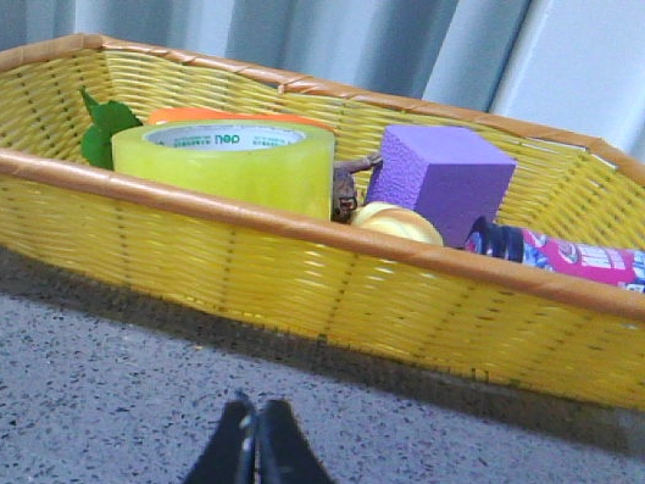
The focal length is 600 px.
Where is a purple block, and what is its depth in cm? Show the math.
Position in the image: (443, 181)
Endpoints: (382, 148), (498, 207)
Apparent size = sqrt((498 - 382)^2 + (207 - 148)^2) = 130 px
True size: about 7.9 cm
Depth = focal length * true size / apparent size = 600 * 7.9 / 130 = 36.5 cm
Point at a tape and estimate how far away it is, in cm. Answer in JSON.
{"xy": [224, 166], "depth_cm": 25.1}
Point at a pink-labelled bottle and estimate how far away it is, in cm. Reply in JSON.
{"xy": [565, 256], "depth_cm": 27.3}
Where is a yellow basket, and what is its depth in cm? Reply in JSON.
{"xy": [229, 276], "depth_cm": 23.9}
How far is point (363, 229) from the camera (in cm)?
20.7
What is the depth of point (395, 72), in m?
0.627
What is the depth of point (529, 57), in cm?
56.8
